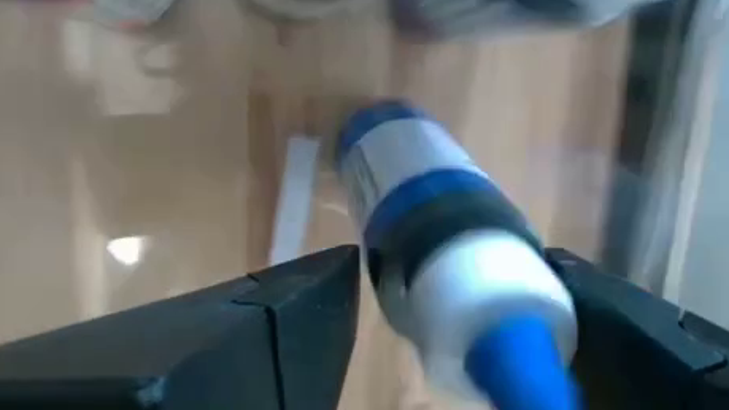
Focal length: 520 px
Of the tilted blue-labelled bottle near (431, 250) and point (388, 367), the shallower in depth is the tilted blue-labelled bottle near (431, 250).
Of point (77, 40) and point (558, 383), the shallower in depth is point (558, 383).
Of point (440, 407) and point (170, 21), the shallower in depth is point (170, 21).
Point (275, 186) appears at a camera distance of 6.5 inches.
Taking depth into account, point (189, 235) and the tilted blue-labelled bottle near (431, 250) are 4.1 inches apart.
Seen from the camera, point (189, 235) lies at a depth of 6.4 inches.
